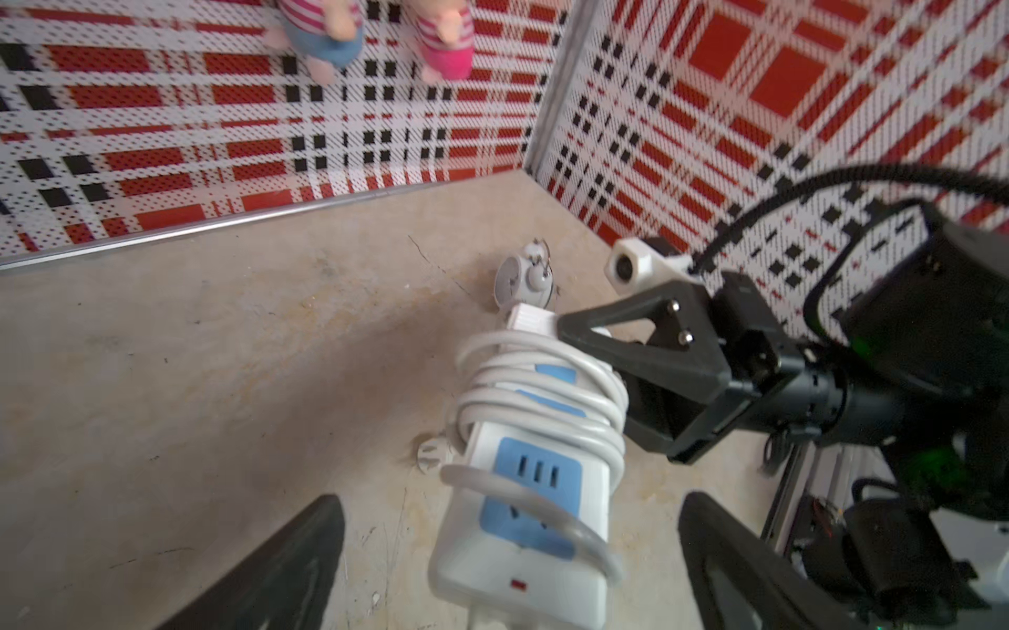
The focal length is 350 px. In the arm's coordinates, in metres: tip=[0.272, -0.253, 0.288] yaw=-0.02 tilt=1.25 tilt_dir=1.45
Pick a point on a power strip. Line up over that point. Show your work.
Power strip: at (506, 569)
Where the gripper would land: (484, 540)
Offset right in the picture ≈ 0.007 m
Offset up in the picture ≈ -0.007 m
Picture right, in the arm's axes = (cos(yaw), sin(yaw)) = (cos(-0.02), sin(-0.02)) = (1.000, -0.020)
Picture up, in the arm's axes = (-sin(yaw), cos(yaw)) = (0.020, 1.000)
Move = offset right × picture right + offset up × picture up = 0.007 × (1.000, -0.020) + (-0.007) × (0.020, 1.000) = (0.007, -0.007) m
Goal = tip + move = (0.272, -0.253) + (0.007, -0.007) = (0.279, -0.260) m
Length of the move = √(0.007² + (-0.007)²) = 0.010 m
Lined up before the move (within 0.02 m)? 0.010 < 0.02, so yes
